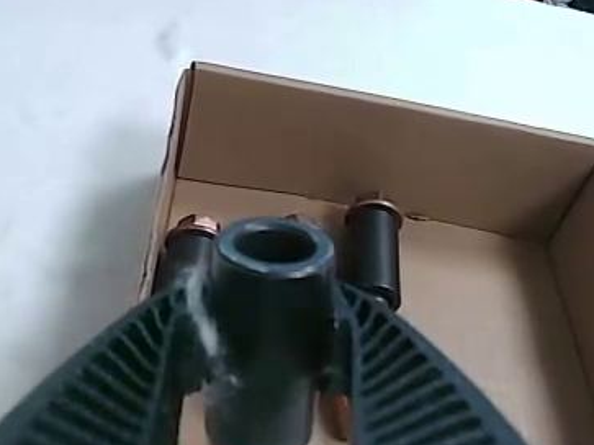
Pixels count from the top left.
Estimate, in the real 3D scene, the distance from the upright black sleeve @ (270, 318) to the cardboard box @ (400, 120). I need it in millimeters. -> 151
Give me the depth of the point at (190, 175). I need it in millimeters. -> 279
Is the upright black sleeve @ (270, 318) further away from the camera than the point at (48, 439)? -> Yes.
